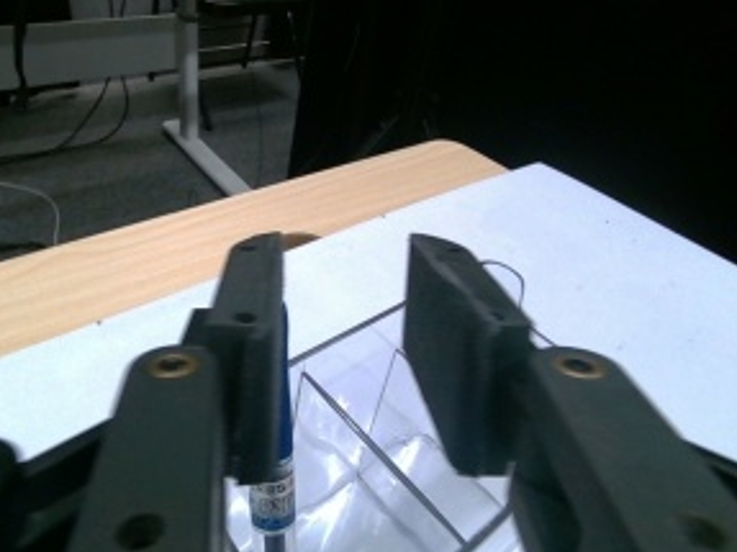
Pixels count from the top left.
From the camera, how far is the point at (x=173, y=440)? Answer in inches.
2.3 in
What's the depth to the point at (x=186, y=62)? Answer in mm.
1494 mm
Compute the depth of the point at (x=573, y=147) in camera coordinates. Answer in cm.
104.8 cm
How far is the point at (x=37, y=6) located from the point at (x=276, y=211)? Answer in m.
1.504 m
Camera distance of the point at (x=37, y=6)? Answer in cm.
144.2 cm
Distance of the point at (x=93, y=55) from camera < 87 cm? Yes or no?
No
